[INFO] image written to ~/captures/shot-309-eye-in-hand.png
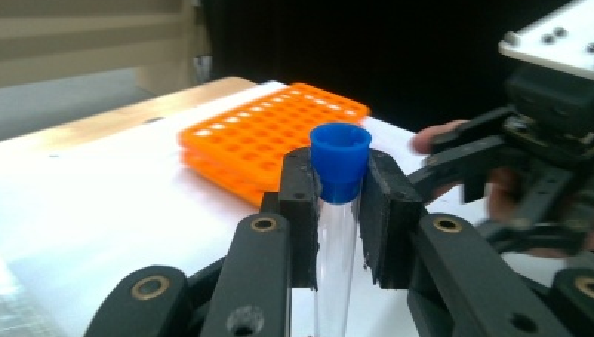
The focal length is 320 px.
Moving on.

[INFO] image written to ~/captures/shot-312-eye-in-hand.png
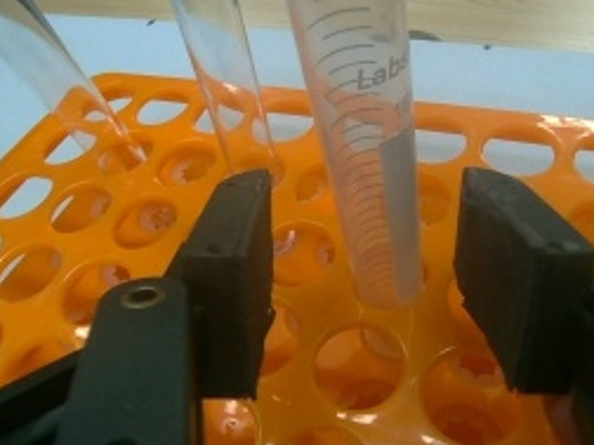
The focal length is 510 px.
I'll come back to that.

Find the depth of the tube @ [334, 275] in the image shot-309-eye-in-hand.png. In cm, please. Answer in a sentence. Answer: It's roughly 10.9 centimetres from the lens.
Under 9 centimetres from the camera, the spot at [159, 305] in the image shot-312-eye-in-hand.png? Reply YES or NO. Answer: YES
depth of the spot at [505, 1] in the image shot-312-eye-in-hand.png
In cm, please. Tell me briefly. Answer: Approximately 30.3 centimetres.
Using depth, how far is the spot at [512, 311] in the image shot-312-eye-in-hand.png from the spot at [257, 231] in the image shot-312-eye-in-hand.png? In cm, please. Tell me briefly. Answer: Roughly 4.1 centimetres.
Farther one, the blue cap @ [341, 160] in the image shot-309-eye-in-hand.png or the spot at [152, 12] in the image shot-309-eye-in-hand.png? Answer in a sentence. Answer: I'd go with the spot at [152, 12] in the image shot-309-eye-in-hand.png.
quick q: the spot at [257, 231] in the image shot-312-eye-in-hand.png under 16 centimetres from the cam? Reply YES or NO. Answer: YES
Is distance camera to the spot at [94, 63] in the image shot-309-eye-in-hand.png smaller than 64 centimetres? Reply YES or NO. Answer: NO
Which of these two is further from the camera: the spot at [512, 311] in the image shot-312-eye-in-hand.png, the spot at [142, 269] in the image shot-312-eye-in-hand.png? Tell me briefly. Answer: The spot at [142, 269] in the image shot-312-eye-in-hand.png, by depth.
